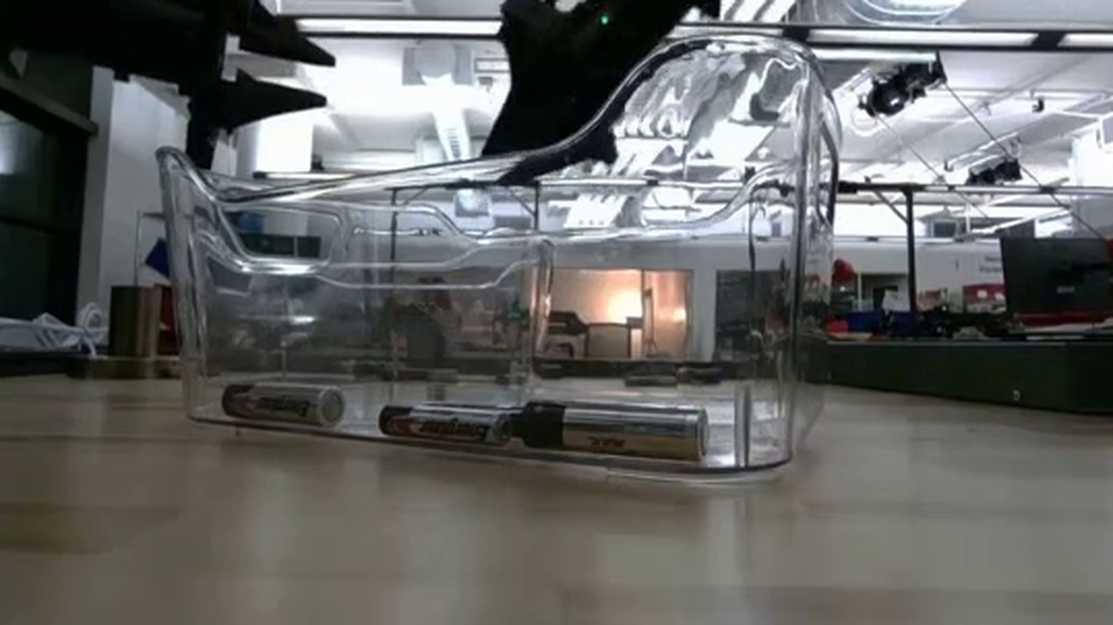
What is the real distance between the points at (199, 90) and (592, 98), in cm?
30.4
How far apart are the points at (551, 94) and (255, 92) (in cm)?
23.1
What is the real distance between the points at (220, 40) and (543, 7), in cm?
23.8
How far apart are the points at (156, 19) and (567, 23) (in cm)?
28.0
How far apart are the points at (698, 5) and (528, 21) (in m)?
0.162
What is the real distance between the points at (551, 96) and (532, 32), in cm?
5.5
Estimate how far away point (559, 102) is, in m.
0.477
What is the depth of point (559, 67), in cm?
44.9
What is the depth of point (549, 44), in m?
0.433
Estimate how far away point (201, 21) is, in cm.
47.4
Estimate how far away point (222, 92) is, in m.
0.514
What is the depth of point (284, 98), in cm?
52.8
